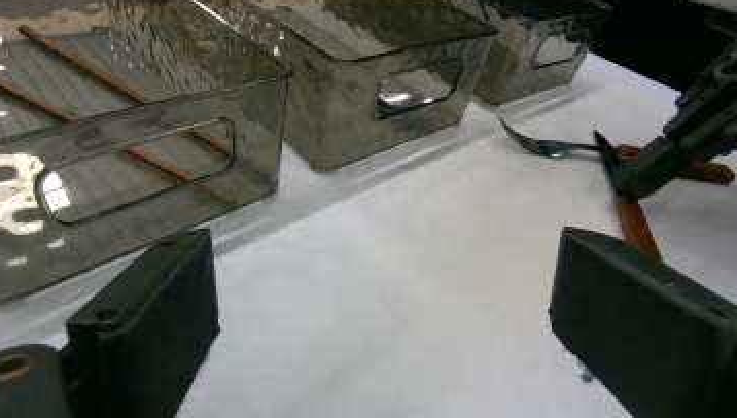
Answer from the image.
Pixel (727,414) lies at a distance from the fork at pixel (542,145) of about 32 cm.
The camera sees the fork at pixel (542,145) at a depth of 36 cm.
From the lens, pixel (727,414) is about 6 cm away.
